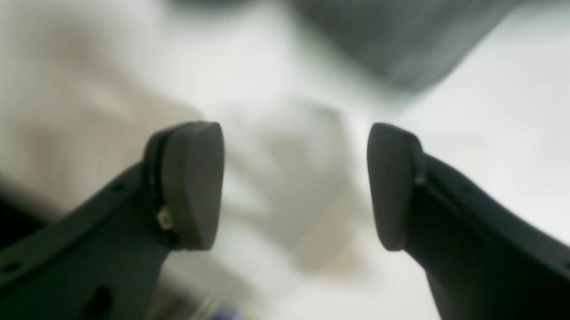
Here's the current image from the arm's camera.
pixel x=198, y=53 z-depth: 5.9 inches
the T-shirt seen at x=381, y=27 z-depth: 5.2 inches
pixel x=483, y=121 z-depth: 5.2 inches
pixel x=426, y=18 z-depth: 5.0 inches
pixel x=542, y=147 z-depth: 5.0 inches
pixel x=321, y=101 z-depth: 5.8 inches
